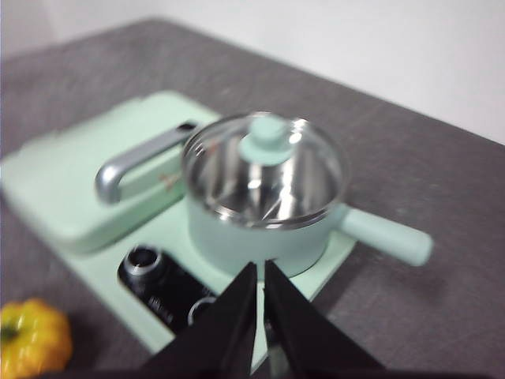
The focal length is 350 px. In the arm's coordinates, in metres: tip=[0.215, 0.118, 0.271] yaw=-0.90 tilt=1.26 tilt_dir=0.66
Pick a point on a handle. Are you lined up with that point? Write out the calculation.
Handle: at (397, 240)
Where the gripper would land, going straight down: below the image
Gap right in the image ≈ 0.126 m
Gap up in the image ≈ 0.139 m
Image right, in the arm's axes = (cos(yaw), sin(yaw)) = (cos(-0.90), sin(-0.90)) = (0.622, -0.783)
Image up, in the arm's axes = (-sin(yaw), cos(yaw)) = (0.783, 0.622)
Move = gap right × image right + gap up × image up = 0.126 × (0.622, -0.783) + 0.139 × (0.783, 0.622) = (0.187, -0.012) m
New position = tip + move = (0.215, 0.118) + (0.187, -0.012) = (0.402, 0.106) m
Length of the move = √(0.187² + (-0.012)²) = 0.187 m
Lined up (within 0.02 m)? 0.187 ≥ 0.02, so no
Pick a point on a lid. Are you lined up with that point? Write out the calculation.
Lid: at (301, 169)
Where the gripper would land, going straight down: below the image
Gap right in the image ≈ 0.046 m
Gap up in the image ≈ 0.222 m
Image right, in the arm's axes = (cos(yaw), sin(yaw)) = (cos(-0.90), sin(-0.90)) = (0.622, -0.783)
Image up, in the arm's axes = (-sin(yaw), cos(yaw)) = (0.783, 0.622)
Move = gap right × image right + gap up × image up = 0.046 × (0.622, -0.783) + 0.222 × (0.783, 0.622) = (0.202, 0.102) m
New position = tip + move = (0.215, 0.118) + (0.202, 0.102) = (0.417, 0.220) m
Length of the move = √(0.202² + 0.102²) = 0.226 m
Lined up (within 0.02 m)? 0.226 ≥ 0.02, so no
